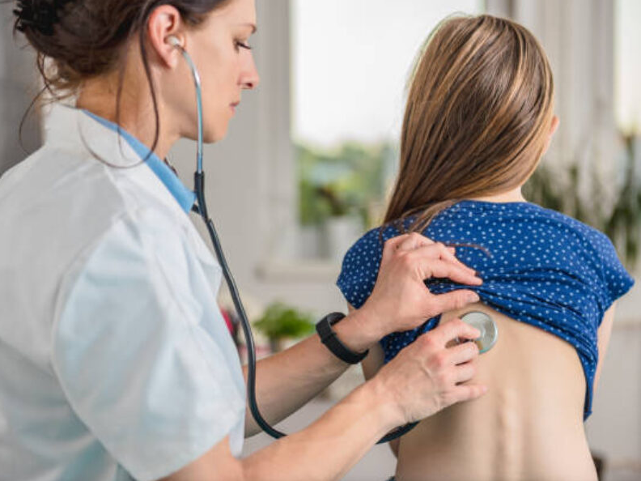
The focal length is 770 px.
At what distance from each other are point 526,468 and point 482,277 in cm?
28

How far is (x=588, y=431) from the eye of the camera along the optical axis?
3.17 meters

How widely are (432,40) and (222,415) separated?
0.71 m

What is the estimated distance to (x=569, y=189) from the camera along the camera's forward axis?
287 cm

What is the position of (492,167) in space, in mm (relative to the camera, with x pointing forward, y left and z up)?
(1149, -256, 109)

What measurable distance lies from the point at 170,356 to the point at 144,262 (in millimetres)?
91

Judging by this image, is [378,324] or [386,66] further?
[386,66]

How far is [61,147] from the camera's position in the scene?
86cm

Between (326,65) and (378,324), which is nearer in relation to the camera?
(378,324)

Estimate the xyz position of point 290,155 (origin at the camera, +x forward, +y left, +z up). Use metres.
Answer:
(3.43, 0.13, 0.37)

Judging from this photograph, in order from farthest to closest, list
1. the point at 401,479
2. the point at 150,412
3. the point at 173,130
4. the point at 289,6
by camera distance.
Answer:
the point at 289,6 → the point at 401,479 → the point at 173,130 → the point at 150,412

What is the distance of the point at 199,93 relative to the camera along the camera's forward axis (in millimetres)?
875

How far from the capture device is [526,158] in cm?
116

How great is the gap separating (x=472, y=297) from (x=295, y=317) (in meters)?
1.32

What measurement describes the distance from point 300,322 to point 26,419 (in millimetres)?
1527

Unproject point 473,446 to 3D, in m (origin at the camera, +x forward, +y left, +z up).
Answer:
(1.09, -0.22, -0.29)

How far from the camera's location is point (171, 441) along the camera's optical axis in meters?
0.72

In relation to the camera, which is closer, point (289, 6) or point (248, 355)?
point (248, 355)

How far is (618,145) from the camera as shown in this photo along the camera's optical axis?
3.29 meters

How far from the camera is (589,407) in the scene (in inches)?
46.1

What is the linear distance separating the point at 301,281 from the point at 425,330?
221 centimetres

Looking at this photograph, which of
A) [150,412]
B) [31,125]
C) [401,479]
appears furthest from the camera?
[31,125]

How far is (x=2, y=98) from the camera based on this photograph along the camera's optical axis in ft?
5.81
